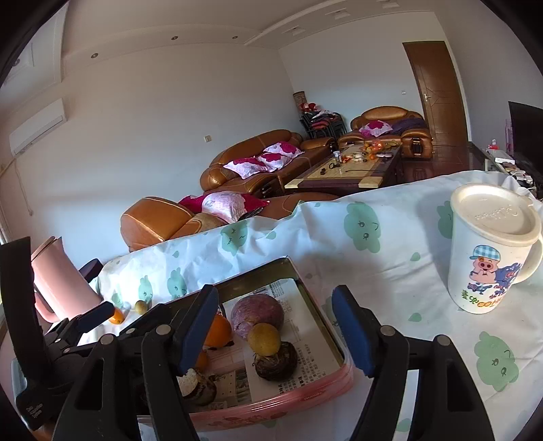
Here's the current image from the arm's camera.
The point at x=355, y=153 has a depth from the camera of 72.6 inches.
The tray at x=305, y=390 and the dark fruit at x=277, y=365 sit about 1.9 inches from each other.
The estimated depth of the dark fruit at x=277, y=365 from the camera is 5.7 inches.
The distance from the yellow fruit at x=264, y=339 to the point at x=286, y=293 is 3.8 inches.
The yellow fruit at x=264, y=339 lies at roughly 5.8 inches from the camera.
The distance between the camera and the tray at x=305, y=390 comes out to 4.0 inches.
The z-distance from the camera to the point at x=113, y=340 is 2.4 inches.
